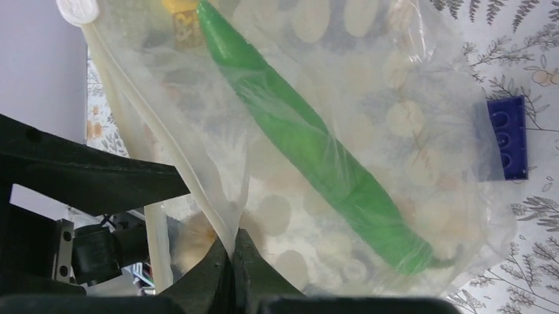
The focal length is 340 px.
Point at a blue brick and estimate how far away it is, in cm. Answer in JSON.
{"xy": [508, 139], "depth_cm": 26.6}
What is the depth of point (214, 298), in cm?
7.6
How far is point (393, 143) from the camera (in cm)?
30.9
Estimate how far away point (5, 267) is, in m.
0.157
